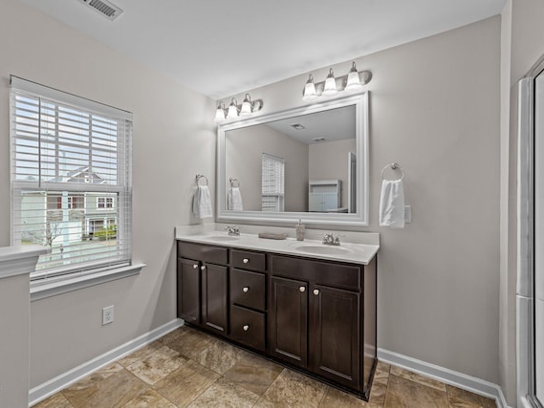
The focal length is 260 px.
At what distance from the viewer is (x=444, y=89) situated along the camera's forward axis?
1755mm

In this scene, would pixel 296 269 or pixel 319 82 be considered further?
pixel 319 82

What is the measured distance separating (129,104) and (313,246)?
6.09 ft

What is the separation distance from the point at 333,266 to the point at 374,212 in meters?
0.64

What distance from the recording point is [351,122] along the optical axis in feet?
6.92

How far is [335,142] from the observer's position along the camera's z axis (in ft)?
7.17

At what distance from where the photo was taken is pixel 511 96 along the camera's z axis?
1427 millimetres

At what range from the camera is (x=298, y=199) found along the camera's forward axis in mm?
2376

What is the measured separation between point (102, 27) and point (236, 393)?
2.54 metres

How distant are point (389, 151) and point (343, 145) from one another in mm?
362

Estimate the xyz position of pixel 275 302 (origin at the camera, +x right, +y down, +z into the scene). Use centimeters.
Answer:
(3, 71, 187)

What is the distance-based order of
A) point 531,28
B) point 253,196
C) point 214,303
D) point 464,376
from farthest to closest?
point 253,196
point 214,303
point 464,376
point 531,28

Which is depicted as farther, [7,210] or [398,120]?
[398,120]

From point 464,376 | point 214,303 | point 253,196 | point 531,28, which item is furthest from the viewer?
point 253,196

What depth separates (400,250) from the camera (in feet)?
6.26

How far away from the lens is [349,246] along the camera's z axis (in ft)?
6.56

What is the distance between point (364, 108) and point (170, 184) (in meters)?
1.79

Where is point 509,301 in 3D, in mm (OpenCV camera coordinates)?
(1302, 535, 1428)

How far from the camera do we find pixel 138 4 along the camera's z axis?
60.1 inches

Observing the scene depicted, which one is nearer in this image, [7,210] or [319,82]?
[7,210]

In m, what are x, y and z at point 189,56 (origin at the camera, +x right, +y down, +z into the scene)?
(-0.65, -1.17, 2.08)

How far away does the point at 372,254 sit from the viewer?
1710 millimetres

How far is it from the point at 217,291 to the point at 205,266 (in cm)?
25
